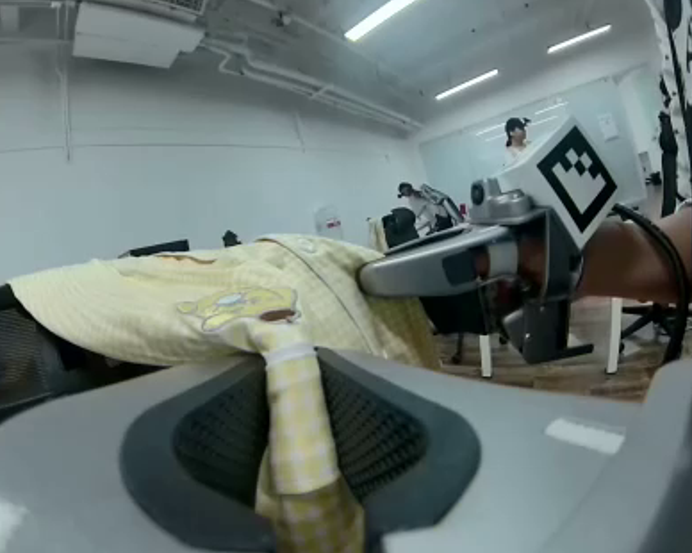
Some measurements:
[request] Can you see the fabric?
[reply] Yes.
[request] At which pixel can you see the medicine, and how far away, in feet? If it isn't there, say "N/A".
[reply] N/A
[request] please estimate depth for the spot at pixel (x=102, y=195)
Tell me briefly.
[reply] The spot at pixel (x=102, y=195) is at a depth of 4.6 feet.
